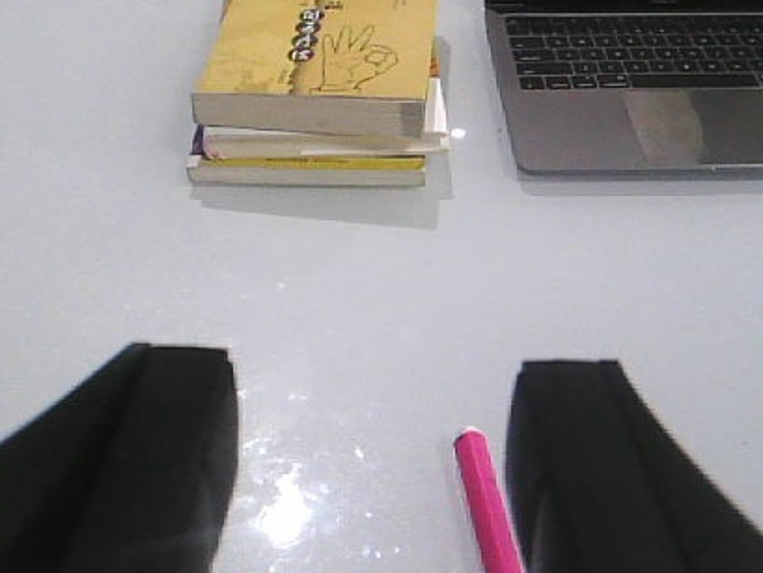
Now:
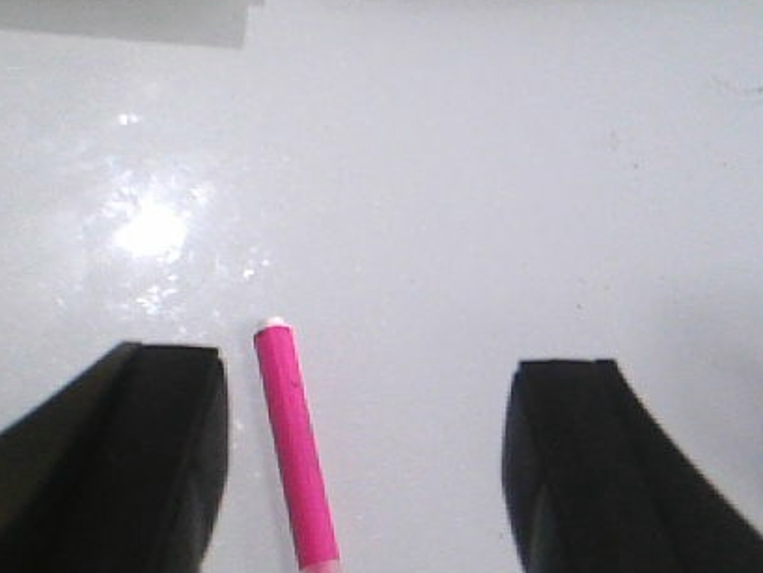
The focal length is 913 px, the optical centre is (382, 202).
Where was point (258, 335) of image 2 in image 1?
[456, 441]
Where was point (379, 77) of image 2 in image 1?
[551, 253]
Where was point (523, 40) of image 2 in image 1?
[675, 229]
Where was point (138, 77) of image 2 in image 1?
[353, 247]
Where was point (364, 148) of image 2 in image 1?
[541, 306]
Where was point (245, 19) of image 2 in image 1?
[438, 208]
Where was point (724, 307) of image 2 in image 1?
out of view
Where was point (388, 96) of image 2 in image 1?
[560, 267]
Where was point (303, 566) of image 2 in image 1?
out of view
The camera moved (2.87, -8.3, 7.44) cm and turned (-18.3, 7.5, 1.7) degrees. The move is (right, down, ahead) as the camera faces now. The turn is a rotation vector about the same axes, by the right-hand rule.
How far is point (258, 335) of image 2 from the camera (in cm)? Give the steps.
In image 1: (456, 441)
Lens distortion: small
Corrected for the turn = (456, 441) rotated by (18.3, -7.5, -1.7) degrees = (337, 143)
Parallax in y = 143 − 335 = -192 px
Pixels from centre = 143 − 202 = -59 px
Depth = (focal length × move down − pixels from centre × move ahead) ÷ parallax = (913 × (-8.3) − (-59) × 7.44) ÷ (-192) = (-7577.9 − (-438.96)) ÷ (-192) = -7138.94 ÷ (-192) = 37.2 cm
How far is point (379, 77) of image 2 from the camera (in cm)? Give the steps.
In image 1: (551, 253)
Lens distortion: small
Corrected for the turn = (551, 253) rotated by (18.3, -7.5, -1.7) degrees = (429, -47)
Parallax in y = -47 − 77 = -124 px
Pixels from centre = -47 − 202 = -249 px
Depth = (focal length × move down − pixels from centre × move ahead) ÷ parallax = (913 × (-8.3) − (-249) × 7.44) ÷ (-124) = (-7577.9 − (-1852.56)) ÷ (-124) = -5725.34 ÷ (-124) = 46.2 cm
